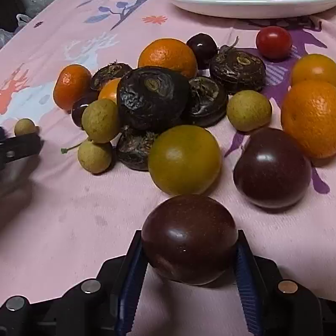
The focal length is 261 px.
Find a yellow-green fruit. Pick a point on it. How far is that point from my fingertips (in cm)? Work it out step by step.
Where the fingertips would meet: pixel (192, 244), depth: about 12.9 cm
Yellow-green fruit: pixel (184, 160), depth: about 12.7 cm
Forward = object depth - fingertip depth = 12.7 - 12.9 = -0.2 cm
Right of the fingertips: about -0.4 cm
Down from the fingertips: about -4.2 cm
Straight-line distance = sqrt(forward^2 + right^2 + down^2) = sqrt((-0.2)^2 + (-0.4)^2 + (-4.2)^2) = 4.2 cm
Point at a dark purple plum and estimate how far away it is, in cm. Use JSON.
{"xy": [190, 238], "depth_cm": 9.5}
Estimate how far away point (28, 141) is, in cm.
18.4
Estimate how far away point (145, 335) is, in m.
0.109
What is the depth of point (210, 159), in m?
0.130
